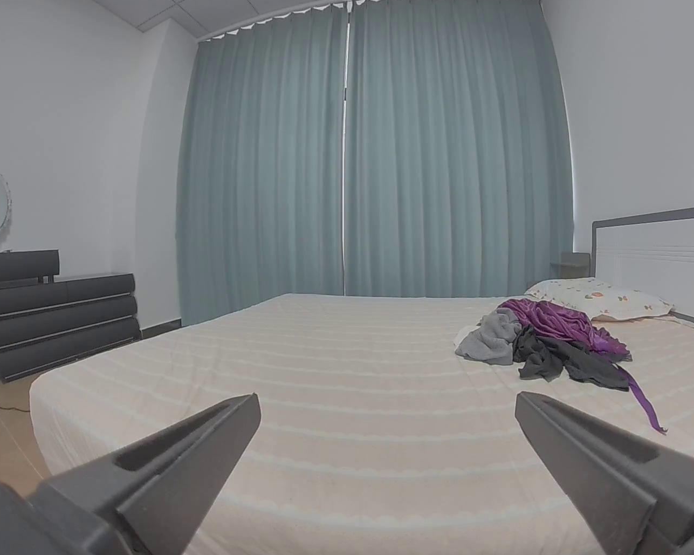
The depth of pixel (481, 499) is 25.9 centimetres.
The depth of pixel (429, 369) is 64.0 centimetres.
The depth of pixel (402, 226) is 191.4 centimetres.
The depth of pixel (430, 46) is 169.4 centimetres.
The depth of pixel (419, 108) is 178.3 centimetres.
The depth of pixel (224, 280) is 235.7 centimetres.
